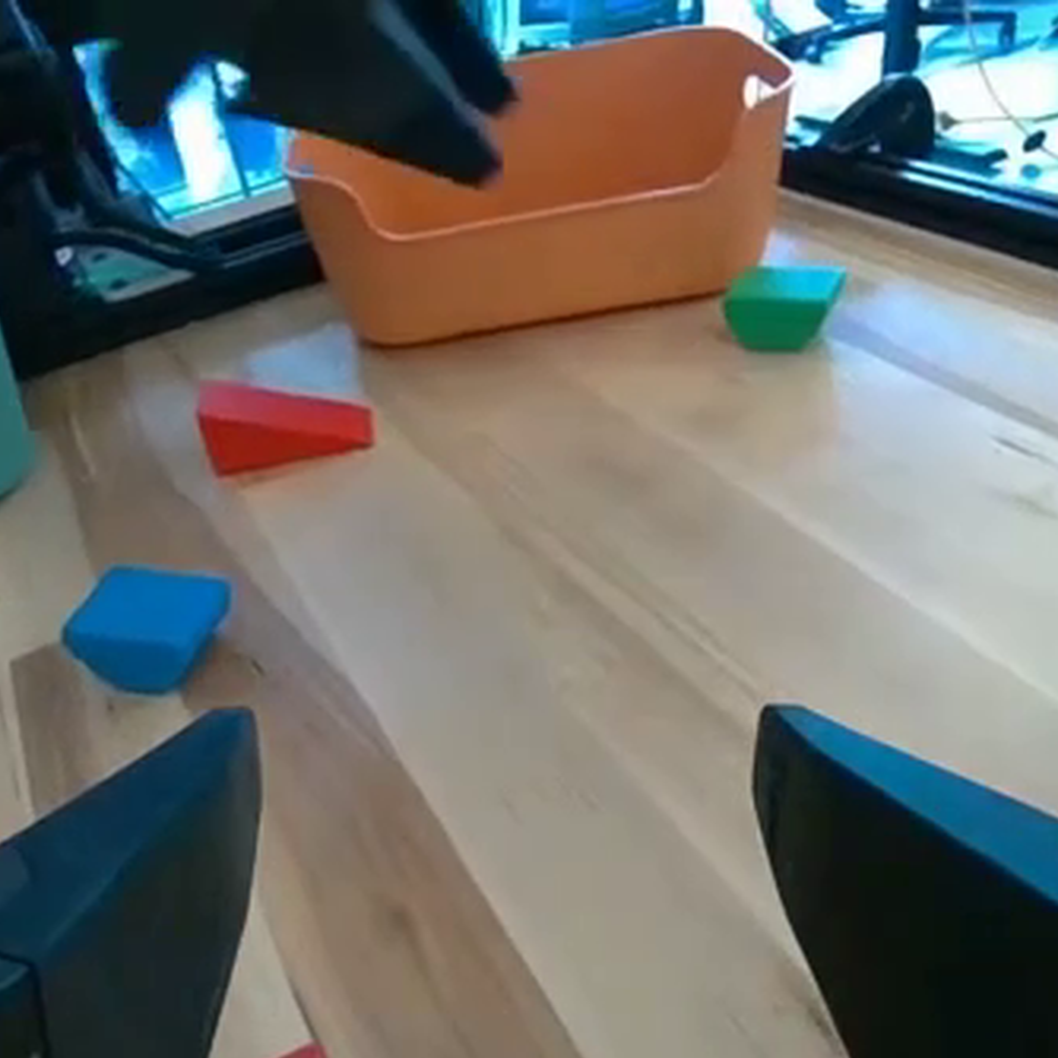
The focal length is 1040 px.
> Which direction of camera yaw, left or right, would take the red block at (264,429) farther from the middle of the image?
right
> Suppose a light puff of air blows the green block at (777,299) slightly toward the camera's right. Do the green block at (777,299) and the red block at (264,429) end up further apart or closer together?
further apart
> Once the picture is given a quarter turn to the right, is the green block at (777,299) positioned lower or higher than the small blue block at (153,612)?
lower
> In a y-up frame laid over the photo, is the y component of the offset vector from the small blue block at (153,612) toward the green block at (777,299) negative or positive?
positive
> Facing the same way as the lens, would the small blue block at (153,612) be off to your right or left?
left
